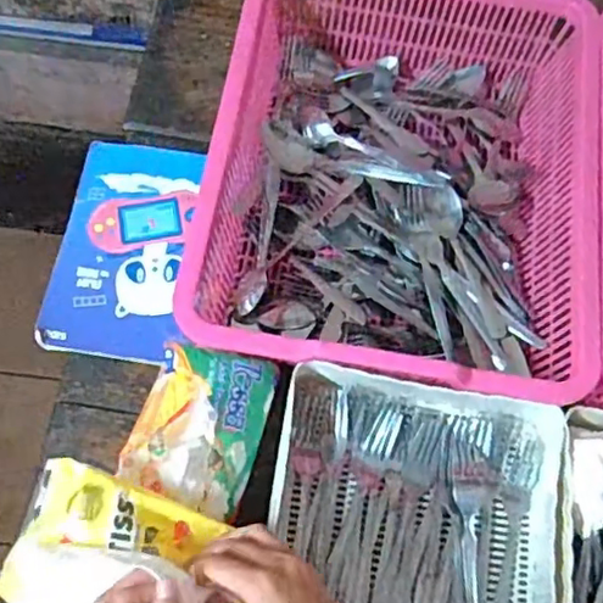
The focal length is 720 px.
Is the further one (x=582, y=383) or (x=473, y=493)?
(x=473, y=493)

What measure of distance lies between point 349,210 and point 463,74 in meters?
0.186

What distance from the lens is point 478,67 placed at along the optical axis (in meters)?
0.696

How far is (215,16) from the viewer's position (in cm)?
75.7

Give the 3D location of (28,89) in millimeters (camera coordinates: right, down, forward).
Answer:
(-532, -412, 1395)

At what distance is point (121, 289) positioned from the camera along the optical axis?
625 millimetres

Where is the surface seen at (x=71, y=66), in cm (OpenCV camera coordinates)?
(-43.6, -44.4, 135.9)

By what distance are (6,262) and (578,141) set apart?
1092 mm

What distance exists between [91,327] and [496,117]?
0.433 metres

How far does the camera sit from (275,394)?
1.909 feet

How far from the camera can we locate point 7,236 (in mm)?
1360

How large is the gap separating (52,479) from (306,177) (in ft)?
1.153

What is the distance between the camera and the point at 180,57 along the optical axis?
72.4cm

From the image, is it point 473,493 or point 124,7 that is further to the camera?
point 124,7

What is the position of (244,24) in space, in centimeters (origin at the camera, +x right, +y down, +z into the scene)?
(-4.9, -23.7, 62.3)

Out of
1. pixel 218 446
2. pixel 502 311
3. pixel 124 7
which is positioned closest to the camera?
pixel 218 446

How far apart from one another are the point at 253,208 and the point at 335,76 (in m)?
0.181

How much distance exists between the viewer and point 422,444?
57.9 cm

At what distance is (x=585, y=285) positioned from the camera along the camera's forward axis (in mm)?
544

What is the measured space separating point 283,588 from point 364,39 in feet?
1.709

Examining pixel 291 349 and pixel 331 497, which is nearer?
pixel 291 349

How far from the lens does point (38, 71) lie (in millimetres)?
1378

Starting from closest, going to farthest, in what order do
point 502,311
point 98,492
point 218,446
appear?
point 98,492, point 218,446, point 502,311
